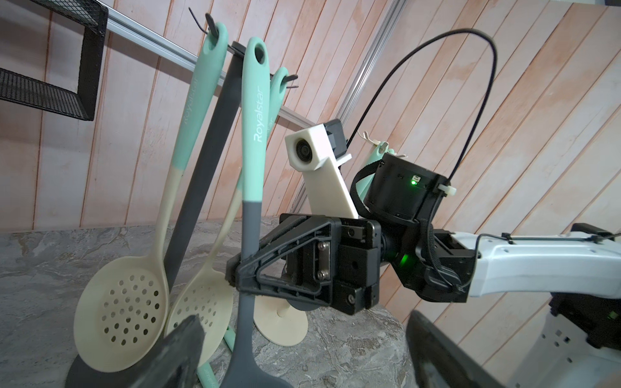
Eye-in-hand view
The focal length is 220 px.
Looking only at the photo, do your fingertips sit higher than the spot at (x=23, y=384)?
yes
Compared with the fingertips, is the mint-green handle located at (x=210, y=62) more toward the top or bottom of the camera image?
top
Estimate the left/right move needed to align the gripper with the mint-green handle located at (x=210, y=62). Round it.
7cm to the left
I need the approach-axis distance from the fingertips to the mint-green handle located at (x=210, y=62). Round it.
about 12cm
